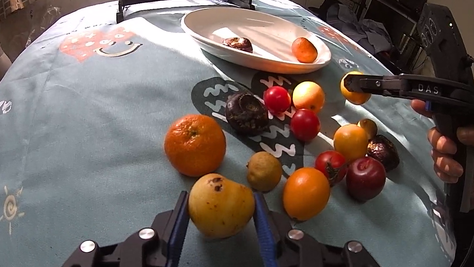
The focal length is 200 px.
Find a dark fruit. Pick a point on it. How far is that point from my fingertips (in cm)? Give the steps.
Where the fingertips would meet: at (220, 197), depth ~ 13.1 cm
Dark fruit: at (245, 113), depth ~ 17.6 cm
Ahead = object depth - fingertip depth = 17.6 - 13.1 = 4.5 cm
Right of the fingertips ~ 2.2 cm
Down from the fingertips ~ -6.2 cm
Distance = sqrt(ahead**2 + right**2 + down**2) = sqrt(4.5**2 + 2.2**2 + (-6.2)**2) = 8.0 cm
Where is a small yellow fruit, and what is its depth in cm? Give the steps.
Position in the image: (265, 169)
Edge pixels: (247, 164), (280, 180)
Size in the image = sqrt((280 - 247)**2 + (180 - 164)**2) = 37 px
True size ~ 2.7 cm
Depth = focal length * true size / size in the image = 200 * 2.7 / 37 = 14.6 cm
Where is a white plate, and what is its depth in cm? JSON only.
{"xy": [270, 34], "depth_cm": 35.3}
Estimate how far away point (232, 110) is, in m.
0.177
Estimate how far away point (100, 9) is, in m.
0.436
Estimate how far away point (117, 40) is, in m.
0.283
